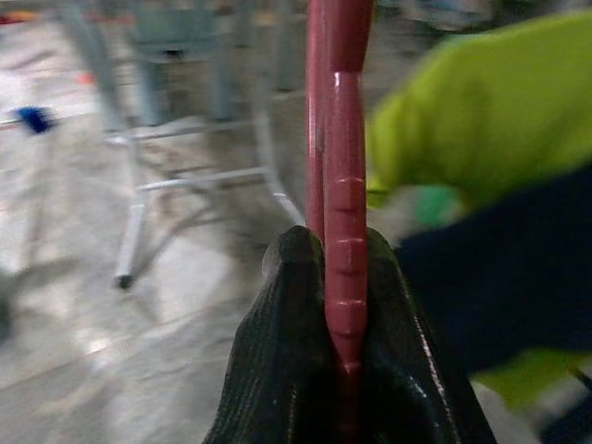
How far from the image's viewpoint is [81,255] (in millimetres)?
976

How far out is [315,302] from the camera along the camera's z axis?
6.3 centimetres

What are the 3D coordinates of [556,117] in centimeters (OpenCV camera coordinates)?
(19.7, -7.7, 28.2)

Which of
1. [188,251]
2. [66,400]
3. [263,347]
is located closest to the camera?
[263,347]

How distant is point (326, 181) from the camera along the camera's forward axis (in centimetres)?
6.2

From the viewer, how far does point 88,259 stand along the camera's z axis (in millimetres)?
968

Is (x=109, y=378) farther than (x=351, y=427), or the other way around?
(x=109, y=378)

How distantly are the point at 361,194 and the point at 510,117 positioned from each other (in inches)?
11.28

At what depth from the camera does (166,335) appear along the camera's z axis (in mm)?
851

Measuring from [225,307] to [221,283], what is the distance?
0.217 feet

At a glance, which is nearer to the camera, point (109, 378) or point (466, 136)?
point (466, 136)

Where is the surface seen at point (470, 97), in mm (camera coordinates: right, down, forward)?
(135, -94, 289)

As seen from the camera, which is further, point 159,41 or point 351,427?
point 159,41

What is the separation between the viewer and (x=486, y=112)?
0.29 m

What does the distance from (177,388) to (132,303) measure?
0.23 m

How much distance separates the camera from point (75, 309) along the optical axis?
2.894ft

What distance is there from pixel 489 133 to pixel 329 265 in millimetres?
292

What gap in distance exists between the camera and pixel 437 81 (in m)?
0.29

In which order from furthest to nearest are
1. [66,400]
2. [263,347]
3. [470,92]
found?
[66,400]
[470,92]
[263,347]

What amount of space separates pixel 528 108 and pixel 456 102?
0.05 m

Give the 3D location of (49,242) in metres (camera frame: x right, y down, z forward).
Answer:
(-0.653, 0.061, 1.000)

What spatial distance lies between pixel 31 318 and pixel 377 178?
894 millimetres

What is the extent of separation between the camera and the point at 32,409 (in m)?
0.77
